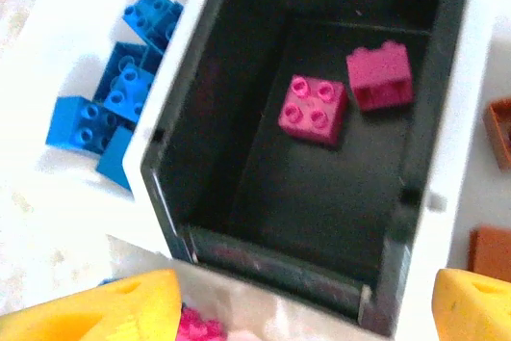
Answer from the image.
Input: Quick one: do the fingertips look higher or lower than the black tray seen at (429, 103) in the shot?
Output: lower
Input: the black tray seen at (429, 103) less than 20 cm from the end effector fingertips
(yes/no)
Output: yes
